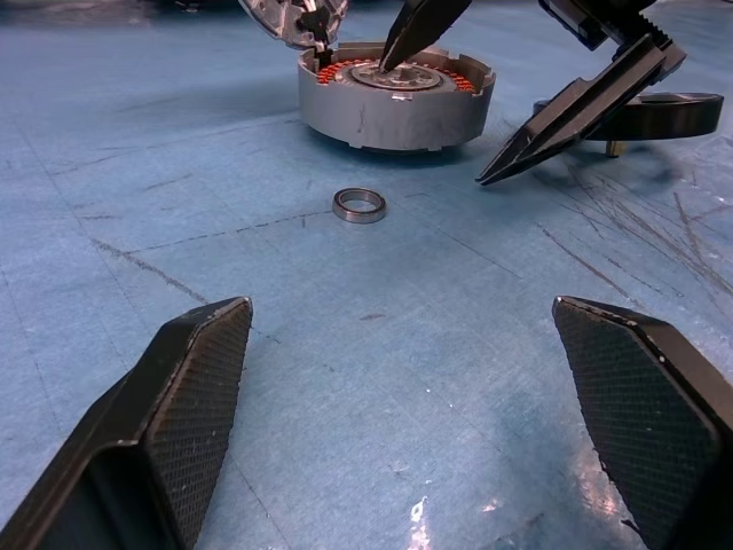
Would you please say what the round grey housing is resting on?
On a scratched blue surface
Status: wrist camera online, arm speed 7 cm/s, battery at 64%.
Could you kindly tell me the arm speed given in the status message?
7 cm/s
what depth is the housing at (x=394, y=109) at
186 mm
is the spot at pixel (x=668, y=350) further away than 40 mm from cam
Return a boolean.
true
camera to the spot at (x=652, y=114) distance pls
194 mm
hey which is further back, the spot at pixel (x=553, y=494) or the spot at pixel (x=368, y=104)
the spot at pixel (x=368, y=104)
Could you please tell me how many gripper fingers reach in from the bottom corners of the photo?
There are two gripper fingers.
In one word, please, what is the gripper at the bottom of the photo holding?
Nothing
